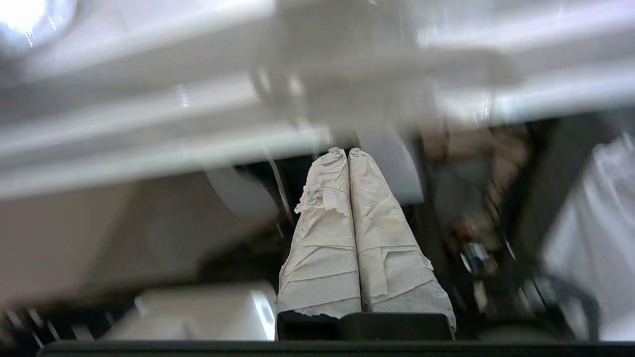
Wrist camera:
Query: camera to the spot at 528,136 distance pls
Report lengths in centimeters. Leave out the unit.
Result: 87.8
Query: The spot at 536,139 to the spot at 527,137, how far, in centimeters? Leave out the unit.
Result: 2.2
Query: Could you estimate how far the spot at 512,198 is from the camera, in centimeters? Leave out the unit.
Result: 100.2
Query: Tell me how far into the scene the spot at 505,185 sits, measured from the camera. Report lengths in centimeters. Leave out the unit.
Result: 99.1
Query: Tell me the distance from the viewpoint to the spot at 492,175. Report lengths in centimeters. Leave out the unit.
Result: 98.2
